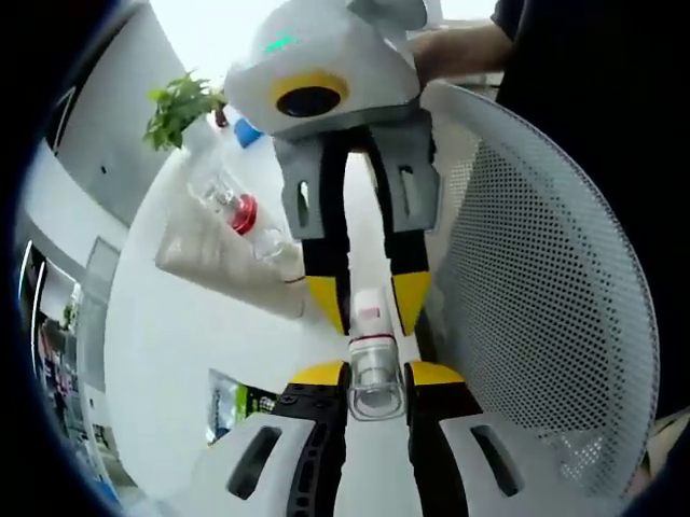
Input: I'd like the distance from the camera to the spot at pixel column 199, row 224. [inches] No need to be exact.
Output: 4 in
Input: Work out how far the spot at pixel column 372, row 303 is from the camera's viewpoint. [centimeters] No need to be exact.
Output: 15 cm
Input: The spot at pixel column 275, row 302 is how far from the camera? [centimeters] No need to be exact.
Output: 18 cm
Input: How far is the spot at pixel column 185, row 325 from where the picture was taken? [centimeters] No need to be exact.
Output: 29 cm
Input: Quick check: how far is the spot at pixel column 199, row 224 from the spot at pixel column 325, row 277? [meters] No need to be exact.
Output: 0.09 m
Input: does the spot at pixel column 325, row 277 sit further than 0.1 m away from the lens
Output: yes
